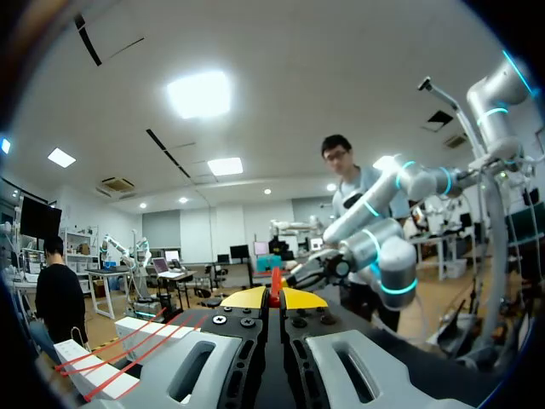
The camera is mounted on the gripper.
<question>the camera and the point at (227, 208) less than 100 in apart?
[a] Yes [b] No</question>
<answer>b</answer>
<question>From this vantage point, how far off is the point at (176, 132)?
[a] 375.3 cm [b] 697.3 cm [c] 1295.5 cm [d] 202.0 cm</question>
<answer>d</answer>
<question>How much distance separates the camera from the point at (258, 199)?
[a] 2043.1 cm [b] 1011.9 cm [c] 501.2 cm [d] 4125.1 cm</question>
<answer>c</answer>
